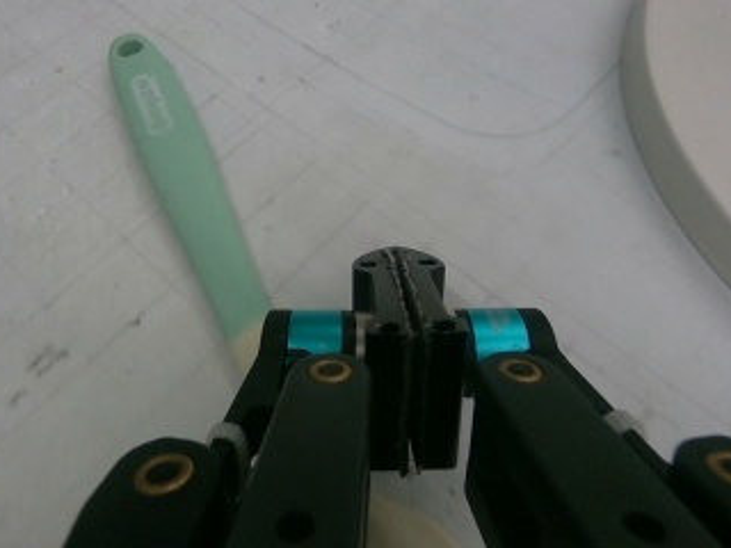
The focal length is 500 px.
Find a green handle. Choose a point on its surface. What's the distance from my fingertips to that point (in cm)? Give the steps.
Where the fingertips would meet: at (382, 301), depth ~ 11.2 cm
Green handle: at (170, 135), depth ~ 13.4 cm
Ahead = object depth - fingertip depth = 13.4 - 11.2 = 2.2 cm
Right of the fingertips ~ -5.6 cm
Down from the fingertips ~ -4.4 cm
Straight-line distance = sqrt(ahead**2 + right**2 + down**2) = sqrt(2.2**2 + (-5.6)**2 + (-4.4)**2) = 7.5 cm
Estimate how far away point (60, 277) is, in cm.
12.1
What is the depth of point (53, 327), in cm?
11.5
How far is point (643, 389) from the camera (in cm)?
10.4
